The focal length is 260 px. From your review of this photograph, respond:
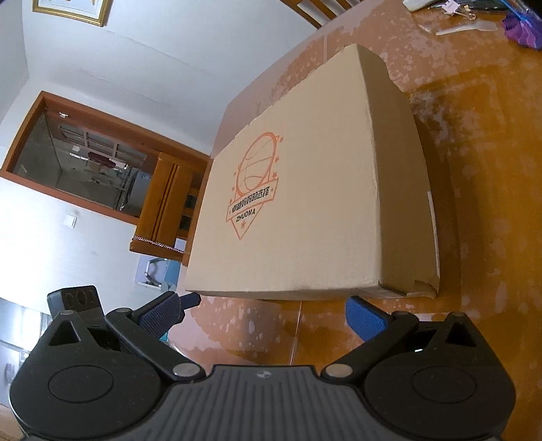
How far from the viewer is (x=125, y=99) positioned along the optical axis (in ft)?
5.25

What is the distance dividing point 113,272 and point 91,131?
1266 millimetres

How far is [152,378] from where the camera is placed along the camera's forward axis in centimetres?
4.8

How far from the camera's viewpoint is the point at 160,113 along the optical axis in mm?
1780

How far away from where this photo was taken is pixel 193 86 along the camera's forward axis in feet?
4.81

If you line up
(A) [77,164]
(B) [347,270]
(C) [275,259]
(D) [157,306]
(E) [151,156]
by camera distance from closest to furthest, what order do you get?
1. (D) [157,306]
2. (B) [347,270]
3. (C) [275,259]
4. (E) [151,156]
5. (A) [77,164]

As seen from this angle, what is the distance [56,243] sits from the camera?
53.25 inches

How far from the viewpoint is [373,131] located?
0.14 m

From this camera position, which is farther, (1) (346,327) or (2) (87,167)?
(2) (87,167)

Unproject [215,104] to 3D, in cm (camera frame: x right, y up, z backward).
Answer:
(-37.9, 80.8, -163.4)

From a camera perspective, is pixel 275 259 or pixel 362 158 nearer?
pixel 362 158

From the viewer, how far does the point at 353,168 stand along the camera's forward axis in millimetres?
146

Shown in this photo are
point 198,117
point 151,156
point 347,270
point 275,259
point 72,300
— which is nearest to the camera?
point 347,270

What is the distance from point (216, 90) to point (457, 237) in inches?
64.67

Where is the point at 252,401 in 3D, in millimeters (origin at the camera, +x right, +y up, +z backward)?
(-4, -38, -45)

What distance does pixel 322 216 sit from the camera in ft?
0.51

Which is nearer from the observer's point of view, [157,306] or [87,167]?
[157,306]

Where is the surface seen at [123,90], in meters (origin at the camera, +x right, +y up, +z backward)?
(-1.071, 0.977, -1.493)

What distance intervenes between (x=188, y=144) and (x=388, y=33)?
2093mm

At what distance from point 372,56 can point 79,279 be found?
2.00m

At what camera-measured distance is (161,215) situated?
0.85 meters

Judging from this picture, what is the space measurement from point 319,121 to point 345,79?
1.68 inches

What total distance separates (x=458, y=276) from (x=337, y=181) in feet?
0.45
